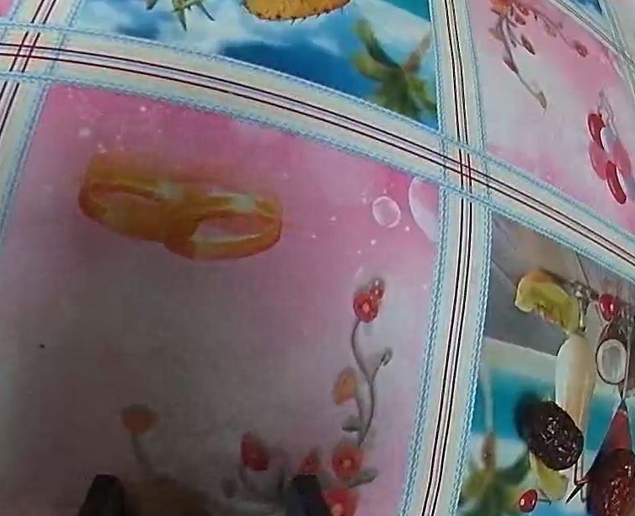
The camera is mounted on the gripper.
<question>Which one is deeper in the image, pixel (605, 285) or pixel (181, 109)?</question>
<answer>pixel (605, 285)</answer>
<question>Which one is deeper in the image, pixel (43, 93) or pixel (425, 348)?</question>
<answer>pixel (425, 348)</answer>
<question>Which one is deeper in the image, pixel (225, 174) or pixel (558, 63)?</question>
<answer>pixel (558, 63)</answer>
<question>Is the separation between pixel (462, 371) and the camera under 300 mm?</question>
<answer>yes</answer>
